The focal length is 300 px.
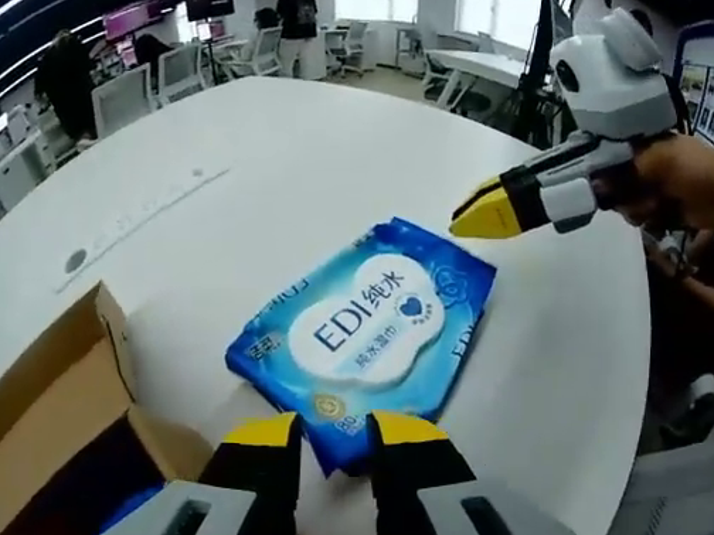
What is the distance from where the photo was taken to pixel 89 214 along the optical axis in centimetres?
31.7

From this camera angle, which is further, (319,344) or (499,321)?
(499,321)

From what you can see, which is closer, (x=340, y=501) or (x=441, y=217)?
(x=340, y=501)

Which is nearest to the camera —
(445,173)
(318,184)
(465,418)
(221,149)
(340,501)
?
(340,501)

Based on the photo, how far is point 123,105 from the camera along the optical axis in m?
1.197

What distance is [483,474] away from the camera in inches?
5.69

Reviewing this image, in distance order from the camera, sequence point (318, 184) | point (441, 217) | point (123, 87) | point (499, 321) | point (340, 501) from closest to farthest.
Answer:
point (340, 501)
point (499, 321)
point (441, 217)
point (318, 184)
point (123, 87)

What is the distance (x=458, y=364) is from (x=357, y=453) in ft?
0.265

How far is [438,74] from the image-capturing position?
1.776m

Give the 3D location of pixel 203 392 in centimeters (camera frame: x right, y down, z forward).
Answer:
(-10.6, 8.6, 17.4)

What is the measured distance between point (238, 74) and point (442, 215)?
2.982m

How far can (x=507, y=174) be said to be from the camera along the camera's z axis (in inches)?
7.38

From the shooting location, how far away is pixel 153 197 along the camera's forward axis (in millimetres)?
332

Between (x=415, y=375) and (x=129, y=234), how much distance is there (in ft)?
1.135

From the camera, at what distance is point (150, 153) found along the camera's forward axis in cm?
43.6

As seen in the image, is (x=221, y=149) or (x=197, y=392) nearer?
(x=197, y=392)

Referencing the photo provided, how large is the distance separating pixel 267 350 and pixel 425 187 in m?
0.266

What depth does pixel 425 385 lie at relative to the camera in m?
0.158

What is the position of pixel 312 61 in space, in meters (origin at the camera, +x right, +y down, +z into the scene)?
(-0.506, -2.588, 3.070)

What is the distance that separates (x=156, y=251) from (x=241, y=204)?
109 mm

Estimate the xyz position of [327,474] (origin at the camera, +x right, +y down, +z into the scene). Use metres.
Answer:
(-0.013, 0.102, 0.122)

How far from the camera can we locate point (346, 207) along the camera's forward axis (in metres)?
0.311

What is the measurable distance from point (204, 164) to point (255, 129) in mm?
130
